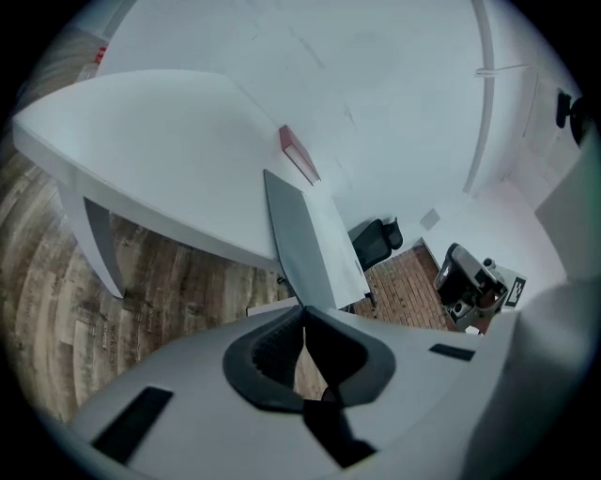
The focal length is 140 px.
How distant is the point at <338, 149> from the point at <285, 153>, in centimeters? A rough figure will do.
37 centimeters
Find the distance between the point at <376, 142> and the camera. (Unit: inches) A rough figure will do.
23 inches
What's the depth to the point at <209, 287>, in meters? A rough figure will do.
0.68 meters
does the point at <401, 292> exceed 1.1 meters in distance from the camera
yes
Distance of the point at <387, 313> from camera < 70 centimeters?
no
